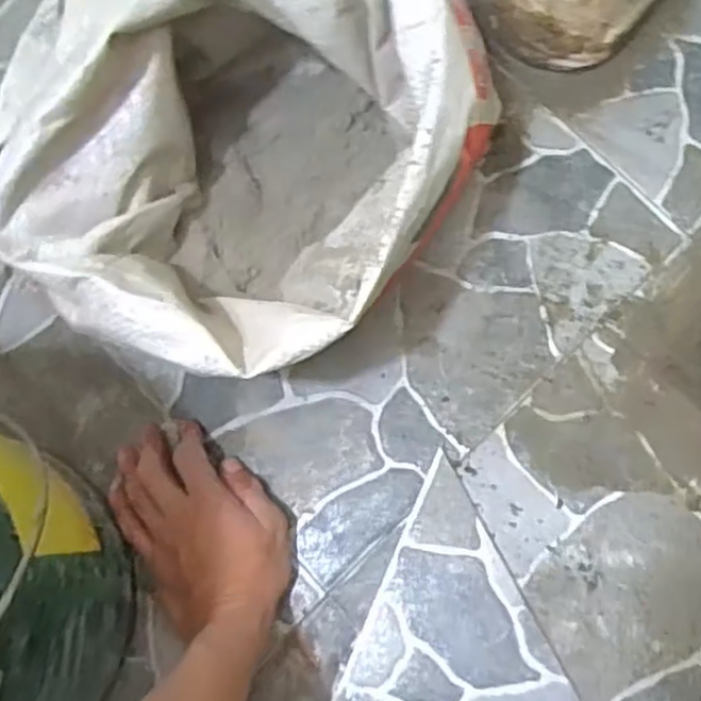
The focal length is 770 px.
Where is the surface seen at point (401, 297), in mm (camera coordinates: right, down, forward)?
(42, -43, 605)

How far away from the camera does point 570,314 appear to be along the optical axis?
1.927 ft

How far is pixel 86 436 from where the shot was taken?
0.62m

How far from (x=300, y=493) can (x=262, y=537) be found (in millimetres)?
49

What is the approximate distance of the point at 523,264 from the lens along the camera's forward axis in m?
0.60

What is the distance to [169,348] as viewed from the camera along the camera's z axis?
461 millimetres

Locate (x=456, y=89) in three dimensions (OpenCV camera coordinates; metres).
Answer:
(0.064, -0.156, 0.448)

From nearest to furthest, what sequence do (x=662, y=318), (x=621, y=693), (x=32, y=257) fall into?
(x=32, y=257), (x=621, y=693), (x=662, y=318)

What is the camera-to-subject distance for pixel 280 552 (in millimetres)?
557

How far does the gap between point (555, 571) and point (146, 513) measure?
297 millimetres

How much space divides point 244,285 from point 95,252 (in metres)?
0.11

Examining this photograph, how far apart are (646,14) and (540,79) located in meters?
0.10

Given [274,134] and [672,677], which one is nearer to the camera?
[672,677]

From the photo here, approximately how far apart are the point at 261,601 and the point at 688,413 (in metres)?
0.34

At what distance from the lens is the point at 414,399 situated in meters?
0.59

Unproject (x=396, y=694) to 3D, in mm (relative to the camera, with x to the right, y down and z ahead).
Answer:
(34, 238, 536)

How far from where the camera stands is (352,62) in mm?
506

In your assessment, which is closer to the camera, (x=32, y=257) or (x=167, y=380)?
(x=32, y=257)

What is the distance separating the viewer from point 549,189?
23.94 inches

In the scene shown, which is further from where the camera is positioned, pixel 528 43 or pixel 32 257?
pixel 528 43

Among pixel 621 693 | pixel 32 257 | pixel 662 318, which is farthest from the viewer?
pixel 662 318

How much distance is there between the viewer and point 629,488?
551 millimetres

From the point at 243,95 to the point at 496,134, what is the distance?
231mm
